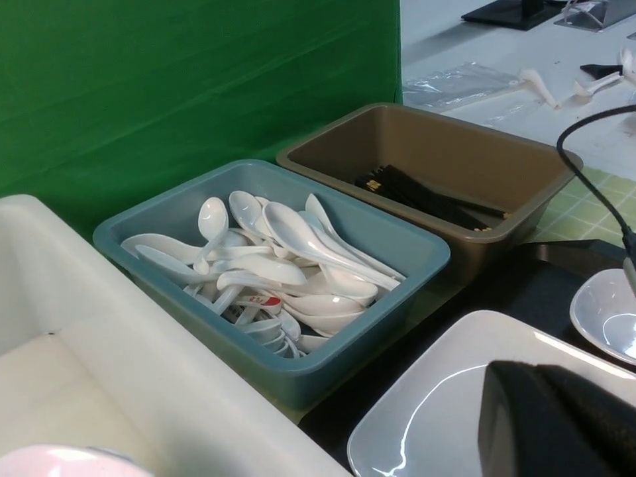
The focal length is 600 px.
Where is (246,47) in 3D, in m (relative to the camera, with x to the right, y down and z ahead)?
(-0.082, -0.218, 0.684)

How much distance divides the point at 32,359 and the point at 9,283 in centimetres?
7.9

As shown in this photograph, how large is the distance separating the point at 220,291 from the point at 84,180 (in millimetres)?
188

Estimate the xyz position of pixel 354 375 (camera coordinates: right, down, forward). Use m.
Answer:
(0.032, 0.122, 0.532)

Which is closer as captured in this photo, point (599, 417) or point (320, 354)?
point (599, 417)

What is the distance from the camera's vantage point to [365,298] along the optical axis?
0.531m

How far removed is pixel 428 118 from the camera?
79.5cm

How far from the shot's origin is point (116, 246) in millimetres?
580

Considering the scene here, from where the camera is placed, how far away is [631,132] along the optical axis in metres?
0.924

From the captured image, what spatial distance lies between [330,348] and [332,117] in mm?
438

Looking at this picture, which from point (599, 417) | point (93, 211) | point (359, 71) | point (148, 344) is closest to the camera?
point (599, 417)

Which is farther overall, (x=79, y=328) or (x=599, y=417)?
(x=79, y=328)

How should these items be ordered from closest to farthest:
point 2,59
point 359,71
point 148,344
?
1. point 148,344
2. point 2,59
3. point 359,71

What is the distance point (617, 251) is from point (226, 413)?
47.8cm

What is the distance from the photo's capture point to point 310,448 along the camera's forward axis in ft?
1.065

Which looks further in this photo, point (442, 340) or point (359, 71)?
point (359, 71)

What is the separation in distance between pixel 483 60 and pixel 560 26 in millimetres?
281

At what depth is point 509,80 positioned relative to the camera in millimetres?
1121

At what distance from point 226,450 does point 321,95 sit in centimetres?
53.0

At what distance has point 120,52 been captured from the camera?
58.8cm

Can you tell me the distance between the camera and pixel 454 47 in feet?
4.241

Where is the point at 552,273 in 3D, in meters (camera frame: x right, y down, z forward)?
(0.252, 0.038, 0.652)

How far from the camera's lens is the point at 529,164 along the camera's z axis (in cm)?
72.7
